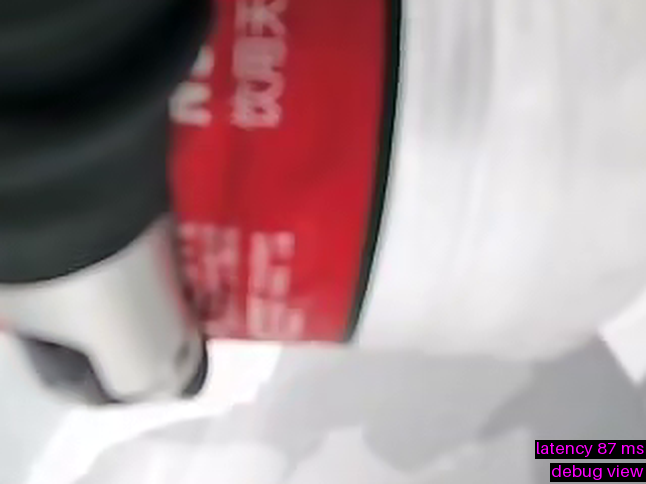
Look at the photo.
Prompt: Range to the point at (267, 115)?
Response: Approximately 74 millimeters

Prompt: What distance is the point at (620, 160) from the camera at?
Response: Approximately 82 millimeters

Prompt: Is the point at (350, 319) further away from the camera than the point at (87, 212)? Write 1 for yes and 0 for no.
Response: 1

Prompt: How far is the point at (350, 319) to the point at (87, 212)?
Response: Approximately 39 millimeters

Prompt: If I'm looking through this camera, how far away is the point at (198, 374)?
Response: Approximately 97 millimeters

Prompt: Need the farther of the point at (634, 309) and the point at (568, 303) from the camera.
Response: The point at (634, 309)

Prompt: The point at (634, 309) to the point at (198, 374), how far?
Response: Approximately 146 millimeters

